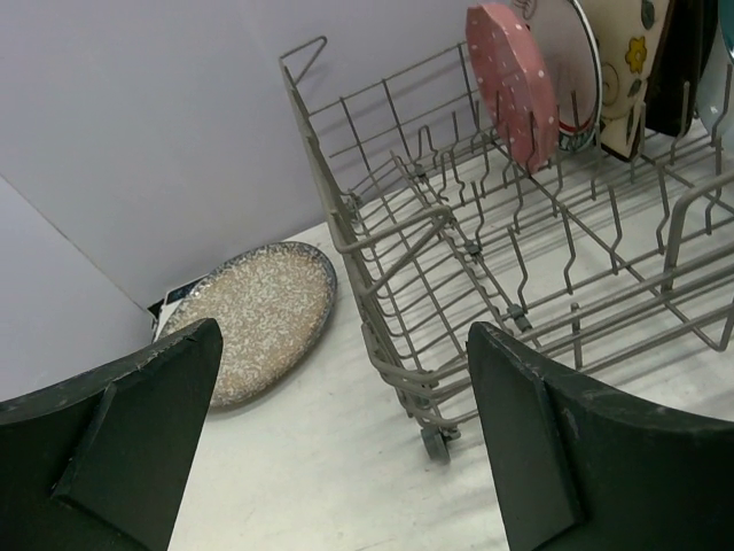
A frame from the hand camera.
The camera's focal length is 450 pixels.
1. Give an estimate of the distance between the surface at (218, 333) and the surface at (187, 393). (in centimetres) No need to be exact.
The distance is about 3 cm.
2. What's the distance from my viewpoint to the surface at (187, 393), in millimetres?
Roughly 123 mm.
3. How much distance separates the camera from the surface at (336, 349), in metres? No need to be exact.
It's 0.52 m away.
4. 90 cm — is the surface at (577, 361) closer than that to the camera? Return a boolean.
true
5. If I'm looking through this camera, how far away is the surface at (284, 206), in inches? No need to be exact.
Looks like 27 in.
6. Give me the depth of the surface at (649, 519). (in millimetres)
Approximately 60 mm.
